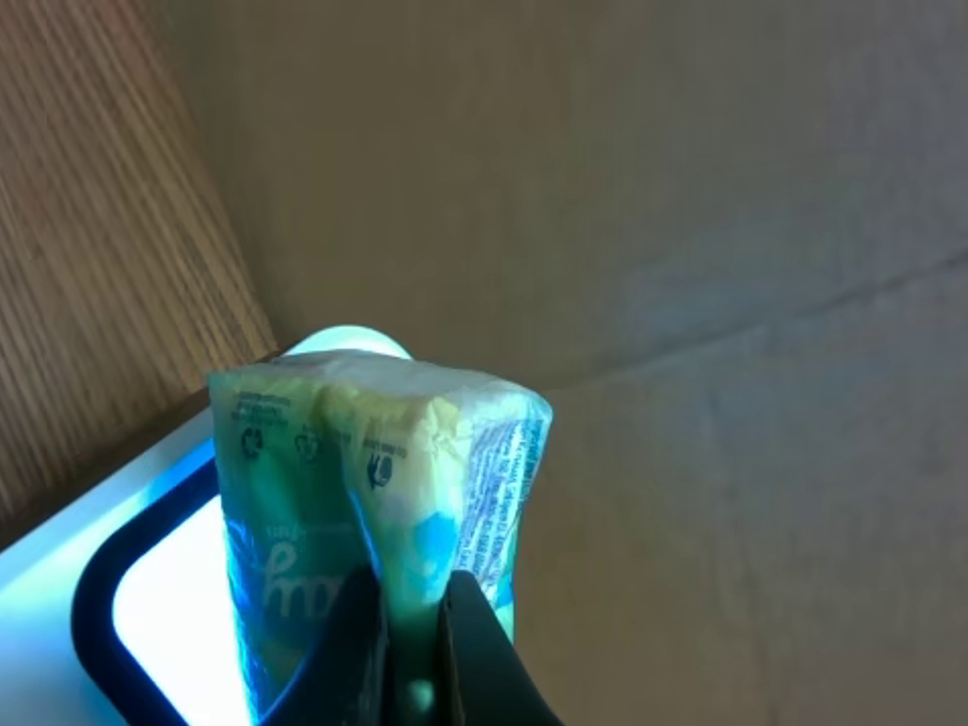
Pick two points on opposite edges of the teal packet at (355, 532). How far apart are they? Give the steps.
Real span ≈ 4.5 cm
Edge pixels: (227, 536), (516, 528)
Span in the image = √((516 − 227)² + (536 − 528)²) = 289 px
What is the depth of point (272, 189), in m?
0.26
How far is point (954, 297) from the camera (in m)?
0.16
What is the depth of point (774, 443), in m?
0.19
